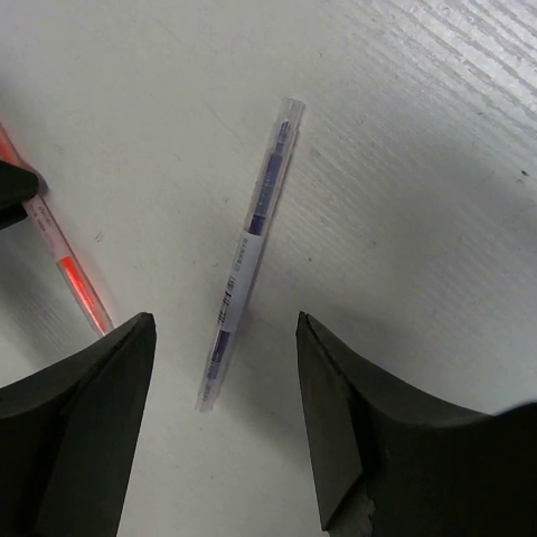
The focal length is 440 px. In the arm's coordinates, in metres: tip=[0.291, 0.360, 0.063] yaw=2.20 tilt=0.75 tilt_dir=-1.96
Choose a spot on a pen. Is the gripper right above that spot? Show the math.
Pen: at (284, 131)
Where the gripper would land: (277, 288)
Gap right in the image ≈ 0.003 m
Gap up in the image ≈ 0.065 m
Image right, in the arm's axes = (cos(yaw), sin(yaw)) = (cos(2.20), sin(2.20)) = (-0.589, 0.808)
Image up, in the arm's axes = (-sin(yaw), cos(yaw)) = (-0.808, -0.589)
Move = gap right · image right + gap up · image up = 0.003 · (-0.589, 0.808) + 0.065 · (-0.808, -0.589) = (-0.054, -0.036) m
New position = tip + move = (0.291, 0.360) + (-0.054, -0.036) = (0.237, 0.324) m
Distance to move = √((-0.054)² + (-0.036)²) = 0.065 m
Lined up (within 0.02 m)? 0.065 ≥ 0.02, so no
